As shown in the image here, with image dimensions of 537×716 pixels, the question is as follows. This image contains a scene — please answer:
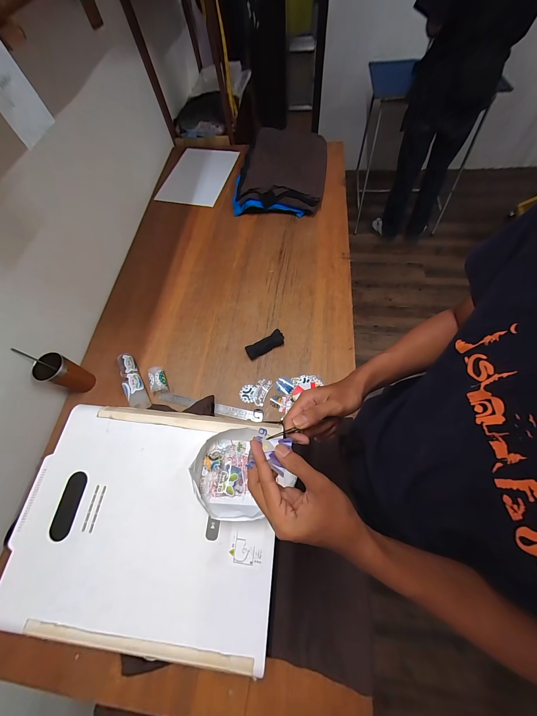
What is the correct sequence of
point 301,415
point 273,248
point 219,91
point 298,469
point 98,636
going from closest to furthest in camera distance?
point 298,469 → point 301,415 → point 98,636 → point 273,248 → point 219,91

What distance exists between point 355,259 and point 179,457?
6.566 ft

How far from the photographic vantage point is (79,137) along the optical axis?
2.922 ft

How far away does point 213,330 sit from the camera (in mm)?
877

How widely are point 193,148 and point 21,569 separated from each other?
174.2 cm

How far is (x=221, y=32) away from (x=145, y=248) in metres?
1.008

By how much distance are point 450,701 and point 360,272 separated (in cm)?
225.6

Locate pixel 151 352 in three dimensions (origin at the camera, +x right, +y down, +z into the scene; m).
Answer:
(-0.391, -0.020, 0.846)

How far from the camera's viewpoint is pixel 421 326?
1.418ft

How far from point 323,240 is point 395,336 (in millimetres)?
986

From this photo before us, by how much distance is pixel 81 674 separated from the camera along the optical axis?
1.768 feet

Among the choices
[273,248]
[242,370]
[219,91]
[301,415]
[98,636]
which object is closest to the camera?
[301,415]

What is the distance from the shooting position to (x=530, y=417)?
22.6 centimetres

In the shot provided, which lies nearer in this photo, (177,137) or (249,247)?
(249,247)

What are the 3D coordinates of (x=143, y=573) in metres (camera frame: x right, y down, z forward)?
(-0.231, 0.397, 0.468)

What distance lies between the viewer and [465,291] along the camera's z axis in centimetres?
179.4

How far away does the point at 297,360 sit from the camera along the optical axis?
2.650 feet

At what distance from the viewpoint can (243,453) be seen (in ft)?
1.763

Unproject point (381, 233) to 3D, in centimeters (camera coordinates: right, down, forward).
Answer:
(92.9, -102.3, 208.9)

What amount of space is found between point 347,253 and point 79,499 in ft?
3.585

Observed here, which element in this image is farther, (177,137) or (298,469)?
(177,137)

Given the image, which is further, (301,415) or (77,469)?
(77,469)

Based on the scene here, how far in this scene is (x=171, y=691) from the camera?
52.2 cm
